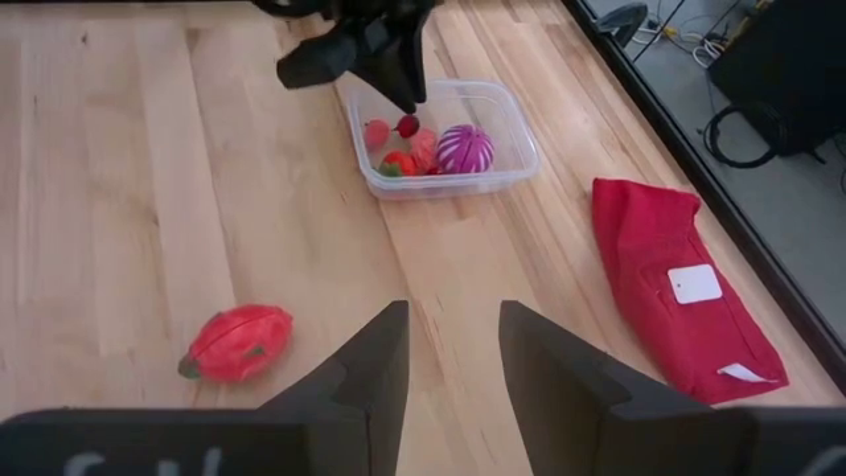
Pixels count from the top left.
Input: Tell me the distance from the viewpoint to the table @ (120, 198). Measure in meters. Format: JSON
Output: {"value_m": 0.352}
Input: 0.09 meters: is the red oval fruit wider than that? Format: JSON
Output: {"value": false}
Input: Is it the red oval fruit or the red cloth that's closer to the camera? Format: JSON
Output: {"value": "red oval fruit"}
